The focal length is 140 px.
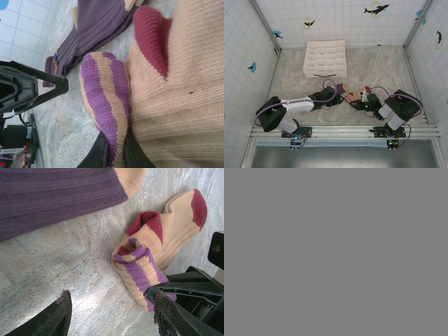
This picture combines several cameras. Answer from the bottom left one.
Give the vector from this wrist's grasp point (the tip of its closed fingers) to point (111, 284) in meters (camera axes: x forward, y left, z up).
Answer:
(0.056, 0.002, -0.002)

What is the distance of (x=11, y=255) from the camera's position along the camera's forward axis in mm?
96

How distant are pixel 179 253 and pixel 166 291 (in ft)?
0.36

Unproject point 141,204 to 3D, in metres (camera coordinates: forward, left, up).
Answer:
(0.172, -0.037, 0.061)

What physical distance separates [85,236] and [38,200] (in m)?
0.05

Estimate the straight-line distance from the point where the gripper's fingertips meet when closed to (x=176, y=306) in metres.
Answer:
0.04

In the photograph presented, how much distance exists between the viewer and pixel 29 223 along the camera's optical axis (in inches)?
3.59

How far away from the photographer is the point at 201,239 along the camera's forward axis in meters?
0.29

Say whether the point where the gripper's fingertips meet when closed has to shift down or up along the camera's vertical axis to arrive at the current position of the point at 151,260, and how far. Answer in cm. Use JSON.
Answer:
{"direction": "up", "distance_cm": 2.6}

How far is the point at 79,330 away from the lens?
0.13m

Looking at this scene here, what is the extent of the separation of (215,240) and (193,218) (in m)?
0.08

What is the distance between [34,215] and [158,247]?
12.9cm

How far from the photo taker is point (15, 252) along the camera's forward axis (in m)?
0.10

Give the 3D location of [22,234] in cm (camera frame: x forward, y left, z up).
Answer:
(9.8, 6.4, 1.3)

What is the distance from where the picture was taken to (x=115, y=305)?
15.8 centimetres

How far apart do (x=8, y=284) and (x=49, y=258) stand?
0.03 m

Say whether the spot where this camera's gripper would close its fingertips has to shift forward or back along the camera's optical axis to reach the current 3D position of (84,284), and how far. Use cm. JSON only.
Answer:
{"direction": "forward", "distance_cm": 3.7}

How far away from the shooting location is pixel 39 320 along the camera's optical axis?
0.06 metres

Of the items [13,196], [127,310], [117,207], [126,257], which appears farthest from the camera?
[127,310]

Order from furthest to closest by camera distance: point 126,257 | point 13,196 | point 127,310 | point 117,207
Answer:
point 127,310
point 117,207
point 126,257
point 13,196

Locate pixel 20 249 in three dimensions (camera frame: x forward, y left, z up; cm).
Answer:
(9.9, 6.6, 0.2)

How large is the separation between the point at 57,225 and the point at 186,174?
24.1 centimetres

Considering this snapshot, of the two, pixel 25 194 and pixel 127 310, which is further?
pixel 127 310

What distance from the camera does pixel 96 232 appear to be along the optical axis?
136 millimetres

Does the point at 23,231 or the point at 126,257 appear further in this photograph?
the point at 126,257

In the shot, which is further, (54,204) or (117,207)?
(117,207)

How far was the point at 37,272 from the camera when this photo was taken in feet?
0.35
